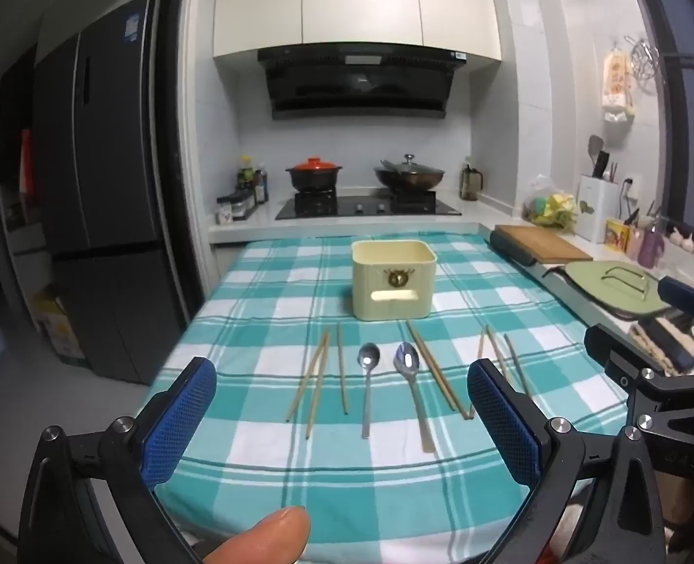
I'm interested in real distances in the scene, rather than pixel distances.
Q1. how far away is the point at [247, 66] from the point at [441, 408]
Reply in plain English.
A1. The estimated distance from the point at [247, 66] to the point at [441, 408] is 155.4 centimeters.

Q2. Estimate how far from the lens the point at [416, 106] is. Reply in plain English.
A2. Seen from the camera, the point at [416, 106] lies at a depth of 128.5 centimeters.

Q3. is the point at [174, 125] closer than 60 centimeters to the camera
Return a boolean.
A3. False

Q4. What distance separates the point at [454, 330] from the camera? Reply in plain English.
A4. The point at [454, 330] has a depth from the camera of 55.1 centimeters.

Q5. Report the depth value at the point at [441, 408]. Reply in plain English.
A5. Looking through the camera, the point at [441, 408] is about 38.2 centimeters away.

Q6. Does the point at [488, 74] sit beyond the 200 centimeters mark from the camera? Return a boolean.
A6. False

